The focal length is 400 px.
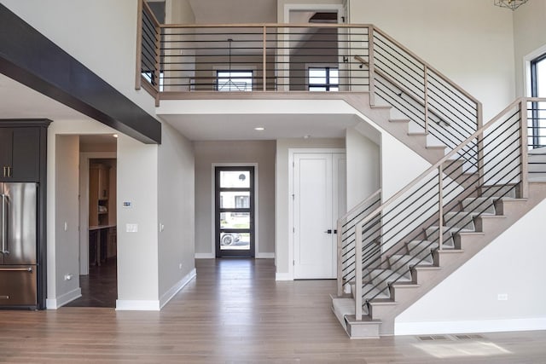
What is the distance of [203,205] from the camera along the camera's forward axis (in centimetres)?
1010

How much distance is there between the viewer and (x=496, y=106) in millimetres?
6590

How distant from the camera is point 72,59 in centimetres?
298

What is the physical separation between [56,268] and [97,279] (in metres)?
1.95

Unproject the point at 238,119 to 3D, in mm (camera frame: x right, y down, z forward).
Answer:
(-501, -903, 5754)

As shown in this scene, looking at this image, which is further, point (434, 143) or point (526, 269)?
point (434, 143)

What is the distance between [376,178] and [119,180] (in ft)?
12.6

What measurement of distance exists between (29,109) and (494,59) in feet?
22.6

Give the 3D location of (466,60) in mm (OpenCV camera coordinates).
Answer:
(3237, -2029, 6648)

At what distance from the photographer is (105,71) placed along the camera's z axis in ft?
12.1

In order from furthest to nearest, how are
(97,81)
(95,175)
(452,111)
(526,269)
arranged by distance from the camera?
(95,175), (452,111), (526,269), (97,81)

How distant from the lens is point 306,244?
7371 mm

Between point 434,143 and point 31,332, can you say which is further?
point 434,143

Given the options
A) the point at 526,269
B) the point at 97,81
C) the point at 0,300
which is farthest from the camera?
the point at 0,300

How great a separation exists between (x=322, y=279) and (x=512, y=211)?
3.77 meters

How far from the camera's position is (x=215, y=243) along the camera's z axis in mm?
10070

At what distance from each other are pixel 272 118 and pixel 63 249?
3.54m

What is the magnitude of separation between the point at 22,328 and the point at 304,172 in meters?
4.86

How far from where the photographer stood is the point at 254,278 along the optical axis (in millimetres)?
7523

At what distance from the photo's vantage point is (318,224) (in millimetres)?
7359

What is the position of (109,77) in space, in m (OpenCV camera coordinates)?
(-1.56, -1.00, 3.80)

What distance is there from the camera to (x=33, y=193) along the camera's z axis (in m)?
5.35

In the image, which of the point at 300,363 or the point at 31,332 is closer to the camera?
the point at 300,363
